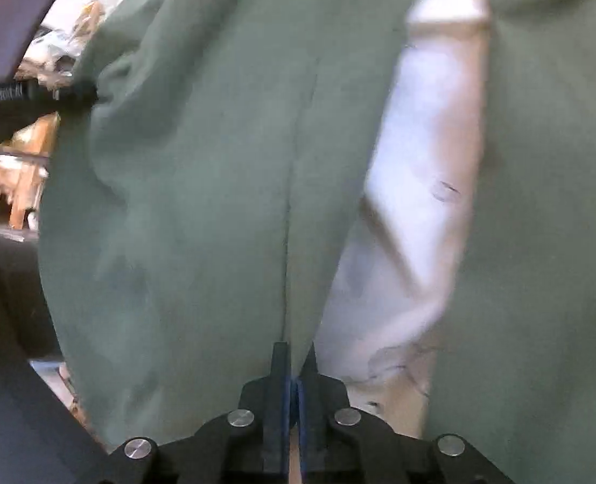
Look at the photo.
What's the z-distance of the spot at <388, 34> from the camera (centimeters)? about 13.5 centimeters
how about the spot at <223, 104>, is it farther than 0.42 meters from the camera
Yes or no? no
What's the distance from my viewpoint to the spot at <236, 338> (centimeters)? about 14.0 centimeters
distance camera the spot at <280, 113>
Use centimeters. about 15.1 centimeters
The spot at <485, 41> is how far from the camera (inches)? about 4.7 inches
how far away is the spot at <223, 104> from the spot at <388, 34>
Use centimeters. about 9.4 centimeters
